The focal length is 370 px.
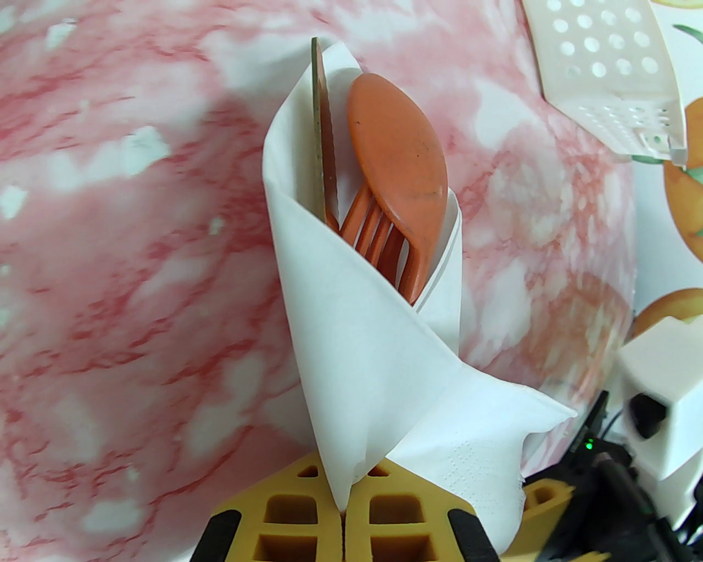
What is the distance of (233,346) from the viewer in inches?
3.12

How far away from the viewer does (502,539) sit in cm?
11.8

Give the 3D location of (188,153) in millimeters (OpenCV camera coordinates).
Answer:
(-32, -26, 68)

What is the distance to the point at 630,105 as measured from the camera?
11.8cm

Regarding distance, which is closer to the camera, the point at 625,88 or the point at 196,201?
the point at 196,201

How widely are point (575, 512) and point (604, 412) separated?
305 millimetres

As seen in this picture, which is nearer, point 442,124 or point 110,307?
point 110,307

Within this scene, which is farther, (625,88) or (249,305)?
(625,88)

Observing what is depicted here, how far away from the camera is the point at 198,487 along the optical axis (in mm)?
76

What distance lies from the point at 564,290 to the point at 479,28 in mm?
154

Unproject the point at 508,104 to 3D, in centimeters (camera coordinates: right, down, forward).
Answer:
(7.4, -7.9, 13.7)

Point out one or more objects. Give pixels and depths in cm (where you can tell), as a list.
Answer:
- orange spoon (398, 164): 7.2 cm
- orange fork (373, 230): 7.2 cm
- paper napkin (357, 340): 6.4 cm
- olive-brown knife (318, 126)

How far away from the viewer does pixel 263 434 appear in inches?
3.40

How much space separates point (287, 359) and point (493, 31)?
163 millimetres

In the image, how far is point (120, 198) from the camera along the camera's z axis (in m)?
0.061

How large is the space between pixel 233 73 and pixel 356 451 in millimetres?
84

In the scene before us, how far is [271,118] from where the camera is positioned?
0.078 meters

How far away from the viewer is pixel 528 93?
0.488 feet
